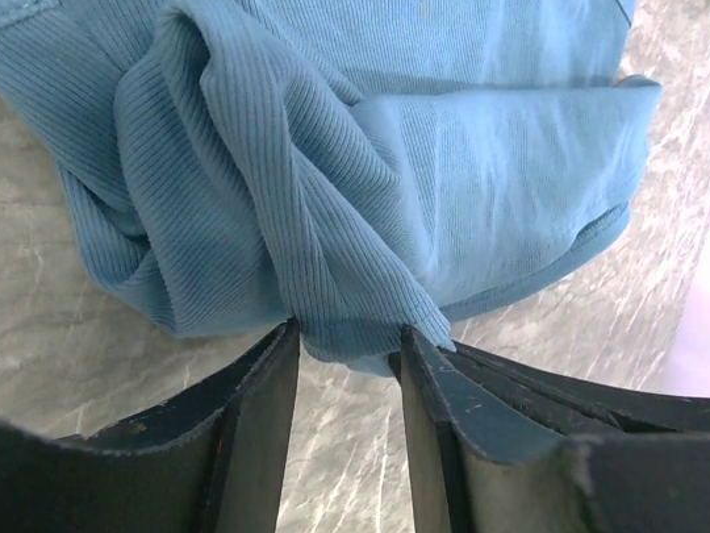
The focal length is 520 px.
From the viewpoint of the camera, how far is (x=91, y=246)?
5.43 inches

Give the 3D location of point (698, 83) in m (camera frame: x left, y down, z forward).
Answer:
(-0.296, -0.157, 0.432)

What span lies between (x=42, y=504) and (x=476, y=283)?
8.37 inches

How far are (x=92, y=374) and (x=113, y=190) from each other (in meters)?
0.058

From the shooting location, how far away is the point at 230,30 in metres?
0.112

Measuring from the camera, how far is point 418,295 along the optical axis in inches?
5.72

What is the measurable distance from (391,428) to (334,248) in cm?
16.0

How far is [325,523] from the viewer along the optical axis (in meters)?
0.251

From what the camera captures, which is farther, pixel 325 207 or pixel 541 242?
pixel 541 242

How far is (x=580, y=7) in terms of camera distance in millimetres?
265

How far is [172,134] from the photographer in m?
0.126

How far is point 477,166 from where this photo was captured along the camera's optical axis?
20.7cm

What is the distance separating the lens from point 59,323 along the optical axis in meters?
0.145

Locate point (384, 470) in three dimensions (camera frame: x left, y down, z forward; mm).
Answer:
(-16, 109, 273)

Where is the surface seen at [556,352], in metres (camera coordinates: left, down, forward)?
(-0.153, 0.065, 0.383)

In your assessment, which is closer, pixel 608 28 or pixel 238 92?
pixel 238 92

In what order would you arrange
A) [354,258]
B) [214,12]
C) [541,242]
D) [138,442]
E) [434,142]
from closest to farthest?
[138,442]
[214,12]
[354,258]
[434,142]
[541,242]

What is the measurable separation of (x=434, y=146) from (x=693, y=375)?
62.4 cm

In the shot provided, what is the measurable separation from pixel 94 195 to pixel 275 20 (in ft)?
0.245

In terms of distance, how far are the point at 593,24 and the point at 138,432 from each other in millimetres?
299

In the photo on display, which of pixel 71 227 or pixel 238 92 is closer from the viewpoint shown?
pixel 238 92

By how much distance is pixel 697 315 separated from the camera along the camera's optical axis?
2.021 ft

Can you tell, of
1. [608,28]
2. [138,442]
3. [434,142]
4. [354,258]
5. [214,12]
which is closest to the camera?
[138,442]
